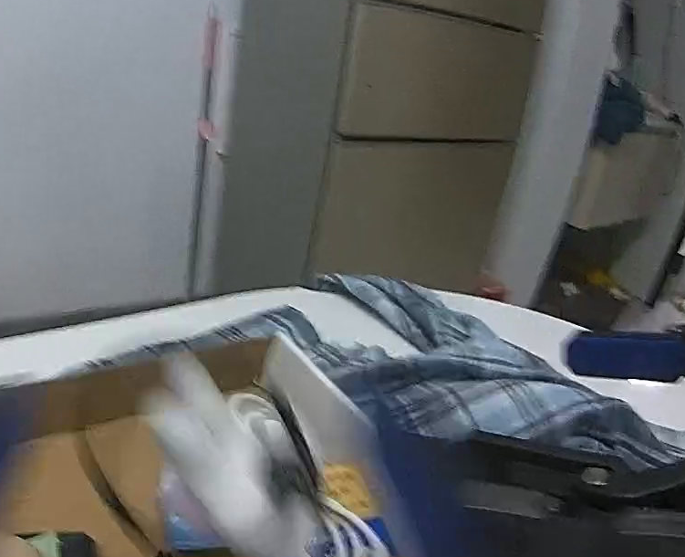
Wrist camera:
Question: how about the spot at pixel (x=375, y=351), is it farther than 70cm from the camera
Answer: no

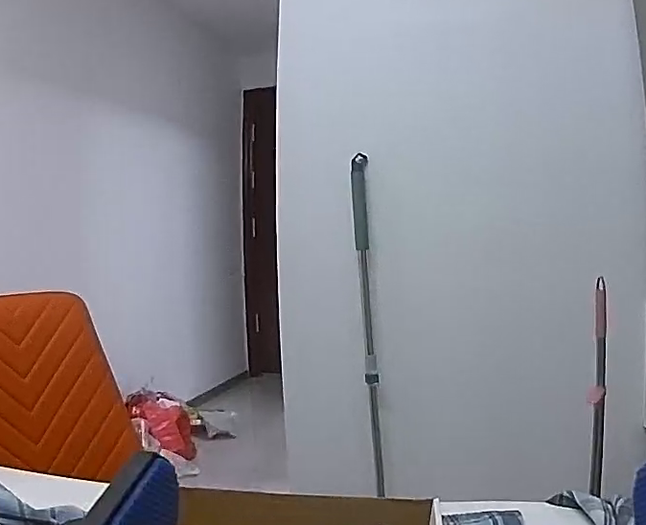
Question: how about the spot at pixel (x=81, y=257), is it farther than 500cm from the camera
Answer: no

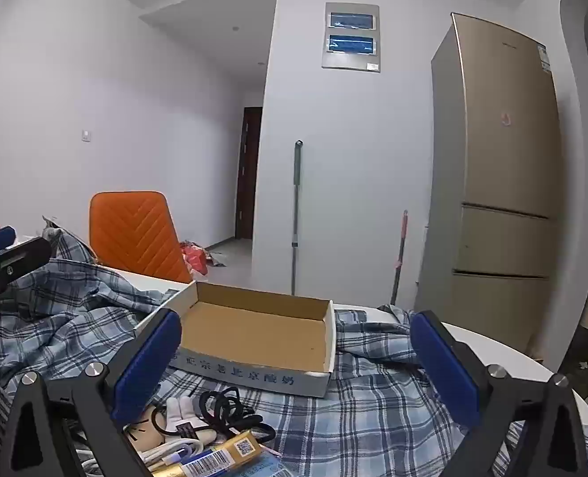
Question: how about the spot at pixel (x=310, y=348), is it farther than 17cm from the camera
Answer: yes

